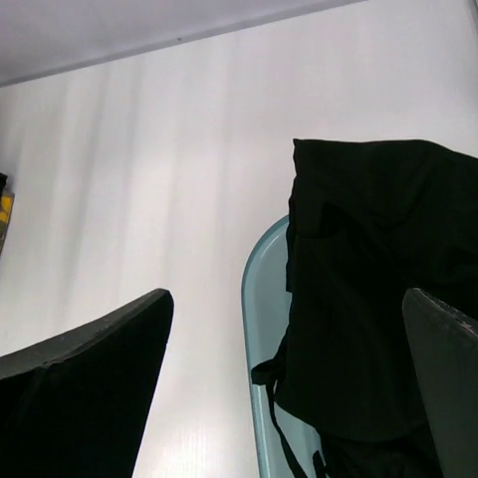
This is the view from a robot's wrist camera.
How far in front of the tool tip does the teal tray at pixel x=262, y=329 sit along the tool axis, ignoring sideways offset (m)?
0.086 m.
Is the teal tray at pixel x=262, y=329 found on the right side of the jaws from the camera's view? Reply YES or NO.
NO.
